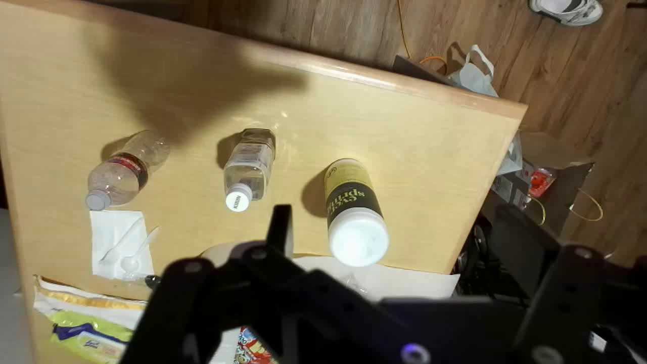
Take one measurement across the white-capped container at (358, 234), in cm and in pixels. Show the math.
Actual size ≈ 7.9 cm
Edges: (327, 217), (379, 207)
Size in the image = sqrt((379 - 327)^2 + (217 - 207)^2) = 53 px
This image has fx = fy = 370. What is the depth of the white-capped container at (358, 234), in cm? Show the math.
Distance from the camera = focal length * actual size / size in the image = 370 * 7.9 / 53 = 55.2 cm
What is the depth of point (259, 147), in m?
0.608
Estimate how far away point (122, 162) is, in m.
0.554
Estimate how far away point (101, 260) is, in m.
0.773
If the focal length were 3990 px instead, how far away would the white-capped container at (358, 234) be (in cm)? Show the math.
Distance from the camera = focal length * actual size / size in the image = 3990 * 7.9 / 53 = 594.7 cm
